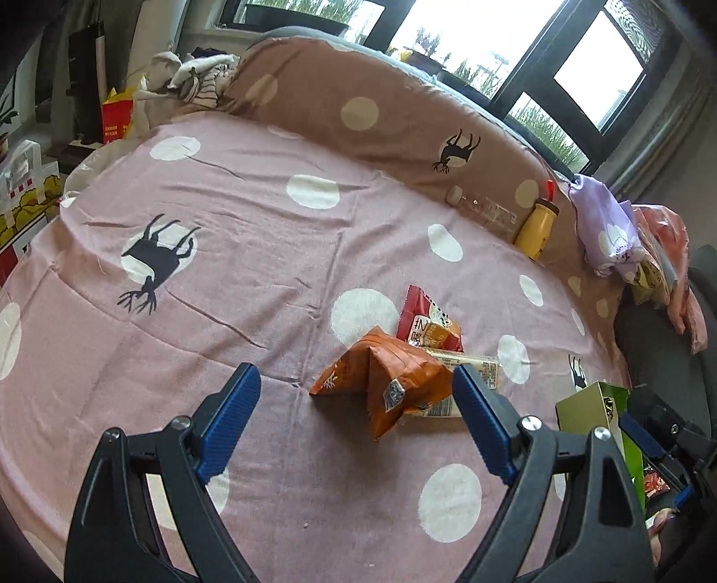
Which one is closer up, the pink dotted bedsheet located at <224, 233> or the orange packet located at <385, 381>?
It's the orange packet.

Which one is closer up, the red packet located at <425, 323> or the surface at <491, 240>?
It's the red packet located at <425, 323>.

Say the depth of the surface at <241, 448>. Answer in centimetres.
13.9cm.

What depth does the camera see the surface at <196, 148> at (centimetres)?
It's about 27.1cm away.

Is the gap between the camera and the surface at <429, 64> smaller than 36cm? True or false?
False.

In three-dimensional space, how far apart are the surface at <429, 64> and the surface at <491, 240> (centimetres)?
The distance is about 94.2cm.

